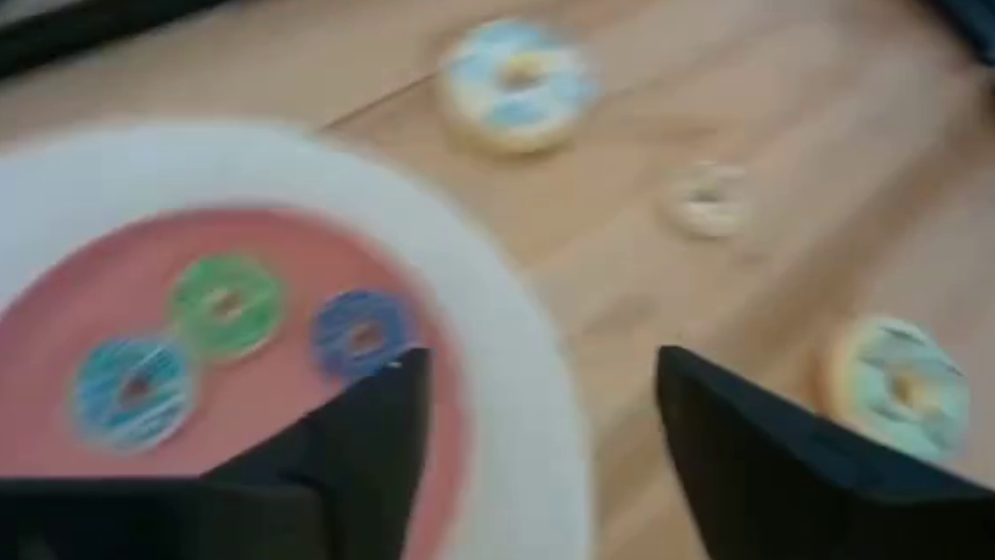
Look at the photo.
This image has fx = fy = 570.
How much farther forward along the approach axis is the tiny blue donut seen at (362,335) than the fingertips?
About 136 millimeters.
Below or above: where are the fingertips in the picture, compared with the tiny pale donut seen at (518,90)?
In the picture, the fingertips are below the tiny pale donut seen at (518,90).
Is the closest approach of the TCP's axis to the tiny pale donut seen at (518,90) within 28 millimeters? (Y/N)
N.
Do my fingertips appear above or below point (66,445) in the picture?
The fingertips appear above point (66,445) in the picture.
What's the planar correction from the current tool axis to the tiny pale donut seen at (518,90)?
Right: 1 millimeter, then up: 46 millimeters.
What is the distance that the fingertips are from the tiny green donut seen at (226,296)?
About 193 millimeters.
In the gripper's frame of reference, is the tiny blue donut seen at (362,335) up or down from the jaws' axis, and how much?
It's 57 millimeters down in the gripper's frame.
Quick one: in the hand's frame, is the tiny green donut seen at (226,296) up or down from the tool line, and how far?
Down: 38 millimeters.
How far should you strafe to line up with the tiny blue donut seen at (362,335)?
Left: 72 millimeters.
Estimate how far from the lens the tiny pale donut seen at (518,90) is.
About 316 millimeters.
